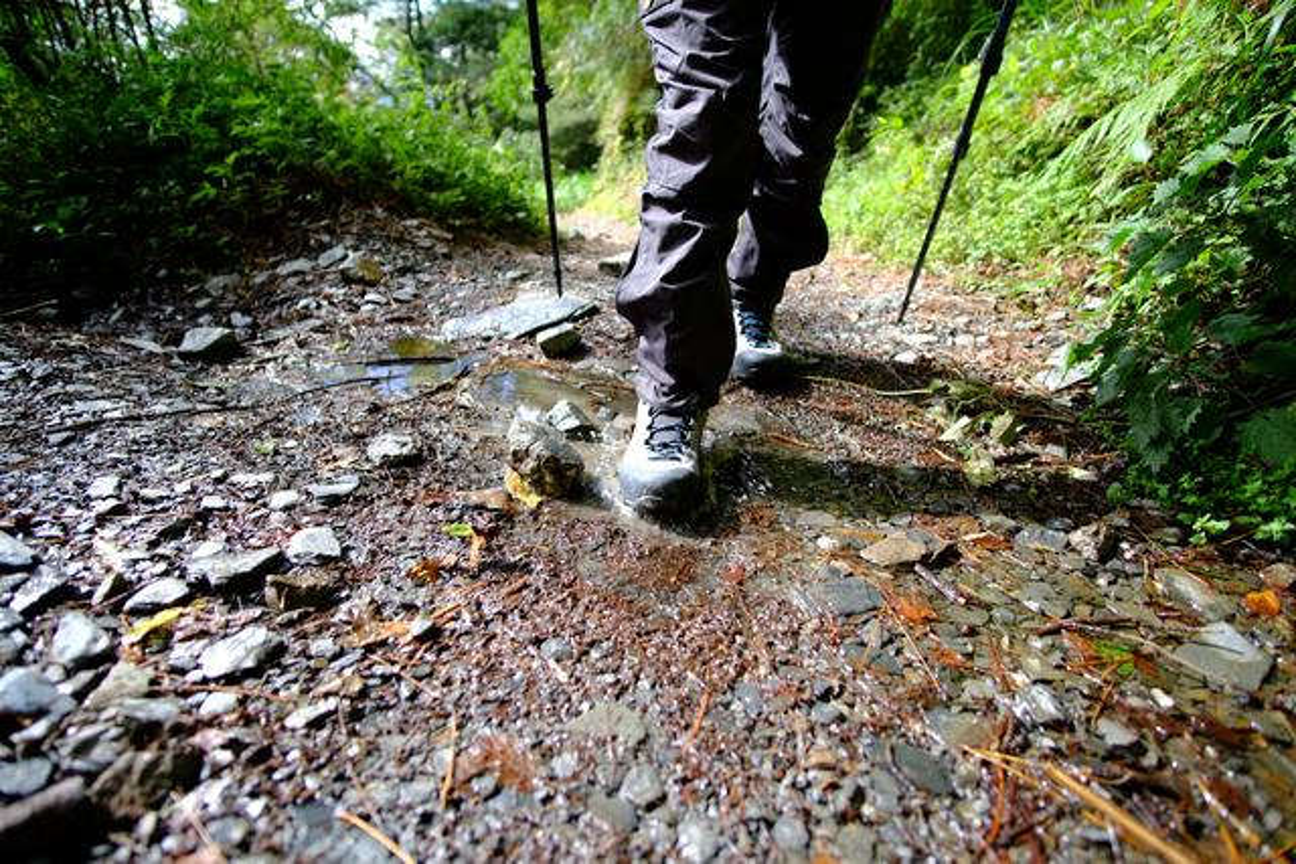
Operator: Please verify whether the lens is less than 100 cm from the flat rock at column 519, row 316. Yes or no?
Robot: No
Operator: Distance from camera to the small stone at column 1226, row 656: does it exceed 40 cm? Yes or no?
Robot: Yes
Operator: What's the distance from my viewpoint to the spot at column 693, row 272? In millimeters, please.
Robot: Depth: 1004 mm.
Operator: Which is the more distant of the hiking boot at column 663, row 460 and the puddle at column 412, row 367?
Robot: The puddle, I'd say.
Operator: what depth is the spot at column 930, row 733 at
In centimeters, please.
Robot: Around 74 cm.
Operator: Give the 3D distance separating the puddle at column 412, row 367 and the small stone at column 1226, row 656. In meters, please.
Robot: Approximately 1.32 m.
